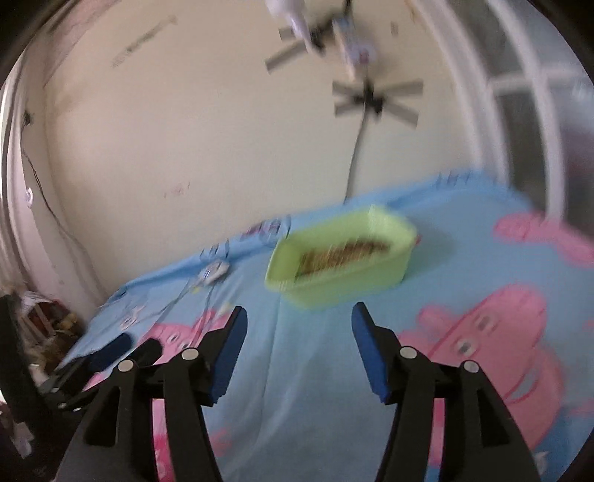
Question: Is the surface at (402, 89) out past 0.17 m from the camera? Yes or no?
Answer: Yes.

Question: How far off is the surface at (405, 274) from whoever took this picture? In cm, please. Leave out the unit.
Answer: 25.2

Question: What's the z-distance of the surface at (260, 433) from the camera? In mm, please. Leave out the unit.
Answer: 137

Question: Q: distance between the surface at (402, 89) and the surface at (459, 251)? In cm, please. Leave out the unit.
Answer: 39.3

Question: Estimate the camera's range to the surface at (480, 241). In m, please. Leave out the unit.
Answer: 0.237

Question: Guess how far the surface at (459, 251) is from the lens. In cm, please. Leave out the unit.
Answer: 24.3

